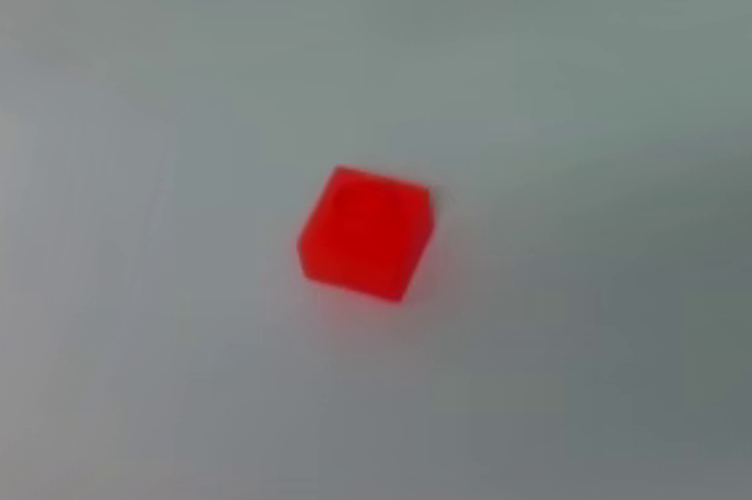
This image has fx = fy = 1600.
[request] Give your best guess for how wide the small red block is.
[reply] ~0.7 in
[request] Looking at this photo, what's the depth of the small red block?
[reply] ~9.2 in
